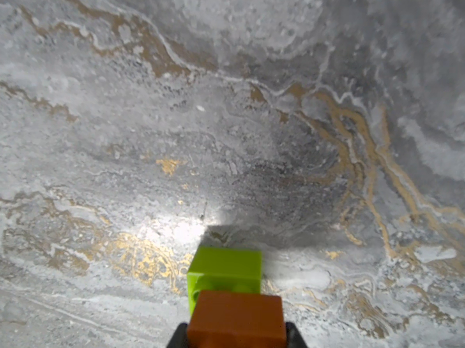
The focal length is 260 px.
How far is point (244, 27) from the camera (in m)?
0.09
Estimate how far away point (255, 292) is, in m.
0.11
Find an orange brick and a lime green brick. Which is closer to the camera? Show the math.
Orange brick: pixel (236, 317), depth ≈ 8.7 cm
Lime green brick: pixel (225, 269), depth ≈ 11.2 cm
Comparison: 8.7 < 11.2
Closer to the camera: orange brick
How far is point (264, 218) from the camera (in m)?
0.12
